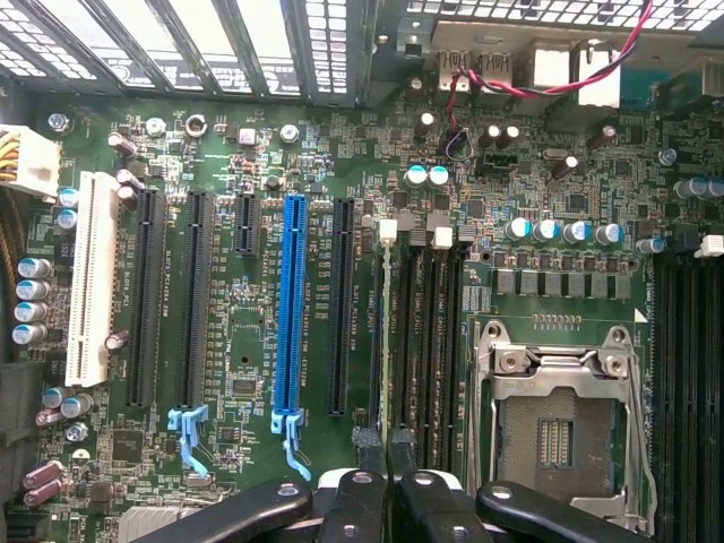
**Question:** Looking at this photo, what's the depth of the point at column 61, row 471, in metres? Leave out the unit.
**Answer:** 0.19

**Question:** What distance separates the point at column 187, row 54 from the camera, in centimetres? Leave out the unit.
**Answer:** 16

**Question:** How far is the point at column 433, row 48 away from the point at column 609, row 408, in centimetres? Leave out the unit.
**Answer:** 17

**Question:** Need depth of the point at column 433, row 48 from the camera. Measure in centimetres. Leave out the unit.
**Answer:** 18

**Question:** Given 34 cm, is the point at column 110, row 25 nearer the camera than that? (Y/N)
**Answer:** Y.

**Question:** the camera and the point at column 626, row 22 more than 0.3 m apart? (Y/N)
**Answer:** N.

